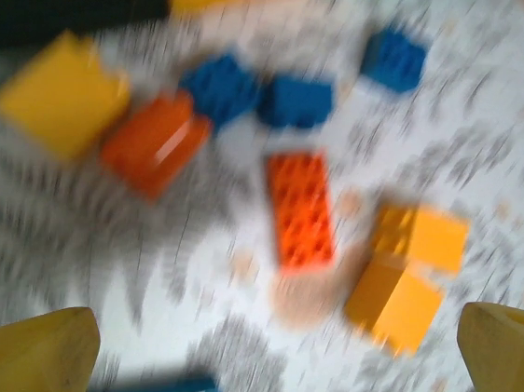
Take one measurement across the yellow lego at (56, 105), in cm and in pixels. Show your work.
Real size ~ 4.0 cm
Endpoints: (28, 134), (100, 62)
Size in the image = sqrt((100 - 28)**2 + (134 - 62)**2) = 102 px
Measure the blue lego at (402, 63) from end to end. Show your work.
Real size ~ 3.7 cm
Endpoints: (367, 45), (422, 73)
Size in the image = sqrt((422 - 367)**2 + (73 - 45)**2) = 62 px
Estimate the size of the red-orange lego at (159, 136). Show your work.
Real size ~ 4.5 cm
Endpoints: (124, 179), (191, 100)
Size in the image = sqrt((191 - 124)**2 + (179 - 100)**2) = 104 px
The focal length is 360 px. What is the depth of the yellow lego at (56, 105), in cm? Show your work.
Depth = focal length * real size / size in the image = 360 * 4.0 / 102 = 14.1 cm
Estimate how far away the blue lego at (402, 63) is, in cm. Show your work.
Depth = focal length * real size / size in the image = 360 * 3.7 / 62 = 21.5 cm
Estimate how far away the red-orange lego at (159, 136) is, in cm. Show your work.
Depth = focal length * real size / size in the image = 360 * 4.5 / 104 = 15.6 cm
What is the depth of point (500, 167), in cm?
26.0
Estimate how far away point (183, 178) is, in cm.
18.7
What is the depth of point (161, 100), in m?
0.159
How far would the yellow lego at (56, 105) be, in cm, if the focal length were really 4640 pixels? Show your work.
Depth = focal length * real size / size in the image = 4640 * 4.0 / 102 = 182.0 cm
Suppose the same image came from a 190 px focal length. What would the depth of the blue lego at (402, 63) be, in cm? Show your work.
Depth = focal length * real size / size in the image = 190 * 3.7 / 62 = 11.3 cm
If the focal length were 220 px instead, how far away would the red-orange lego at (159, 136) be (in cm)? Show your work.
Depth = focal length * real size / size in the image = 220 * 4.5 / 104 = 9.5 cm
